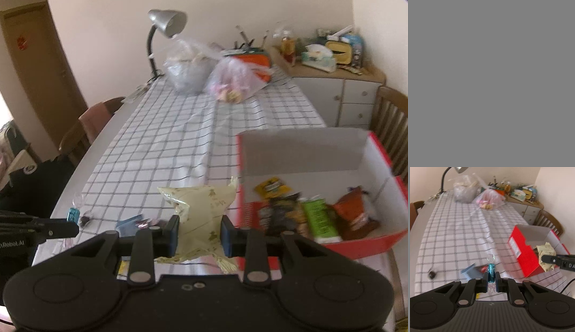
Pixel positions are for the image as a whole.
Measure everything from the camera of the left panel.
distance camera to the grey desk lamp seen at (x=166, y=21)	647 mm
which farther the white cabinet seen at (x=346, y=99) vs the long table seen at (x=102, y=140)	the white cabinet
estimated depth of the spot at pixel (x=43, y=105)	1666 mm
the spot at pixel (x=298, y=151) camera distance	355 mm
